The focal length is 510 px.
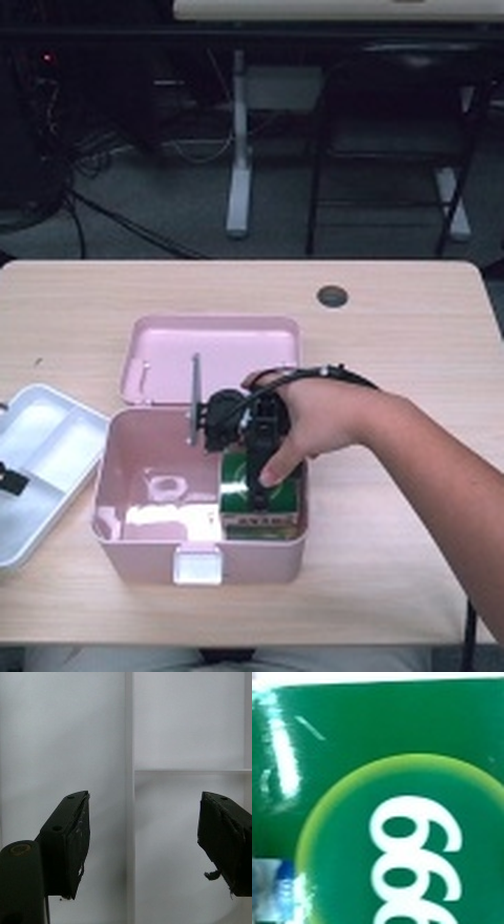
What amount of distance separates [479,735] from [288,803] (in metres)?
0.045

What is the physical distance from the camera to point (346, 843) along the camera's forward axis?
11.6cm

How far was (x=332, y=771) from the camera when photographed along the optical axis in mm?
114

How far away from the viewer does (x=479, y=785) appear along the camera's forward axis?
114 mm

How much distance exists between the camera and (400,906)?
0.118 metres

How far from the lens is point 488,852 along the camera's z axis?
116 mm

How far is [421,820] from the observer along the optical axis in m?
0.115

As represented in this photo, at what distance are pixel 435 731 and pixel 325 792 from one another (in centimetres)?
2.7

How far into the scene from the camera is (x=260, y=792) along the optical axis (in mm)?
114

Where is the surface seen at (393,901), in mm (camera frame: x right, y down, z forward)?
(4, 25, 118)

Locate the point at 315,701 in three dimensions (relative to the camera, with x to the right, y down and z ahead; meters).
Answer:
(-0.013, -0.021, 0.111)

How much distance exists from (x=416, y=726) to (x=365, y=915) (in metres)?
0.045

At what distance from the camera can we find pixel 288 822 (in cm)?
11.5

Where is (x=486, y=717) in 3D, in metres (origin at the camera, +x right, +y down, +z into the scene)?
(0.023, -0.017, 0.111)

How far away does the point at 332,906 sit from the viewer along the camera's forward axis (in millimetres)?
118

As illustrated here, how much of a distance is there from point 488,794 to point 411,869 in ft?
0.079
